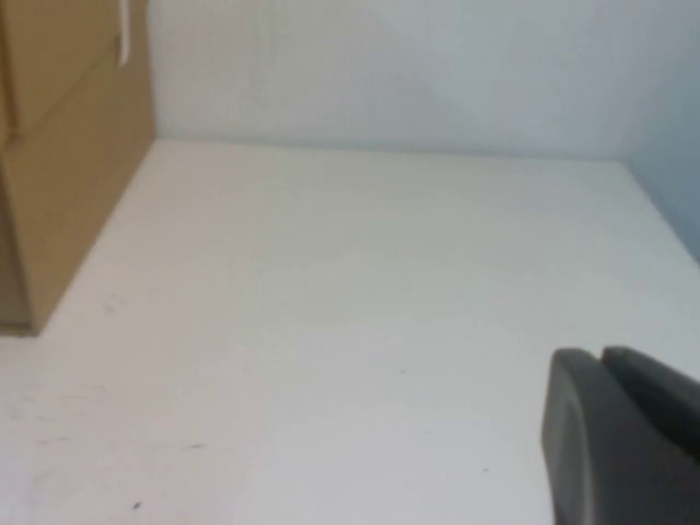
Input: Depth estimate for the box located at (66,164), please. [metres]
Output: 0.495 metres
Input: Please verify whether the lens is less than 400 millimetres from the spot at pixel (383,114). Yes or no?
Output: No
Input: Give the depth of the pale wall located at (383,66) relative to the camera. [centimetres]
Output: 71.5 centimetres
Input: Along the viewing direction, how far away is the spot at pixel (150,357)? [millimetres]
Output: 456 millimetres
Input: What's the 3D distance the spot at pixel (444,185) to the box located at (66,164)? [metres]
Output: 0.370 metres
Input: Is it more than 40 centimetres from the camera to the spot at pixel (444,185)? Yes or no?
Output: Yes
